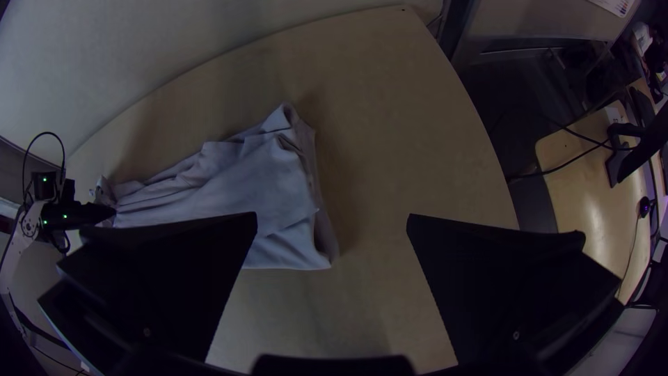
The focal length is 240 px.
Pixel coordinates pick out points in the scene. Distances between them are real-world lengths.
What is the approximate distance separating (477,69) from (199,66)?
1.557m

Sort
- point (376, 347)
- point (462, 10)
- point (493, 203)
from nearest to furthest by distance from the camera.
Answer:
1. point (376, 347)
2. point (493, 203)
3. point (462, 10)

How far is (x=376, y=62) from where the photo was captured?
37.0 centimetres

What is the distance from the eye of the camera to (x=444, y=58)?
0.358 m

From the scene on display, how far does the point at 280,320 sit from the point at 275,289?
1.93 inches

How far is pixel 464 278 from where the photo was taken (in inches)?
2.44

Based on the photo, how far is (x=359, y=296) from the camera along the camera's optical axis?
27.4 cm

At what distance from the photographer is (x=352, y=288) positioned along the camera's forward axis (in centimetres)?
27.8

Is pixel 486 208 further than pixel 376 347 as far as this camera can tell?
Yes

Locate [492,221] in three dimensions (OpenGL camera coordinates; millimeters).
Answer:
(225, -88, -275)

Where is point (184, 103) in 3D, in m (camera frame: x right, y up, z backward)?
(-0.297, 0.111, -0.405)

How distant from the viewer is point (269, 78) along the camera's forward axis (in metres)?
0.389

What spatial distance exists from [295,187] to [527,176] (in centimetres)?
51.4

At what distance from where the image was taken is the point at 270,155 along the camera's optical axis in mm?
321

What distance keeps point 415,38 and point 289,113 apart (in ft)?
0.875

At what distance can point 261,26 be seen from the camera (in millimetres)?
411

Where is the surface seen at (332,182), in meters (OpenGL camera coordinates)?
(-0.001, -0.031, -0.323)

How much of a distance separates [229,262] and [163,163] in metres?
0.406

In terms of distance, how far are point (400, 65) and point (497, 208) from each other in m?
0.271

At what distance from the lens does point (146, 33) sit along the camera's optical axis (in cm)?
31.2

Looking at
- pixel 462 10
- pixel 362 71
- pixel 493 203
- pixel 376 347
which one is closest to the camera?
pixel 376 347

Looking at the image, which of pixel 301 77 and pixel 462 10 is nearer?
pixel 301 77

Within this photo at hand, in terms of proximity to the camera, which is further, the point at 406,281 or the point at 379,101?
the point at 379,101
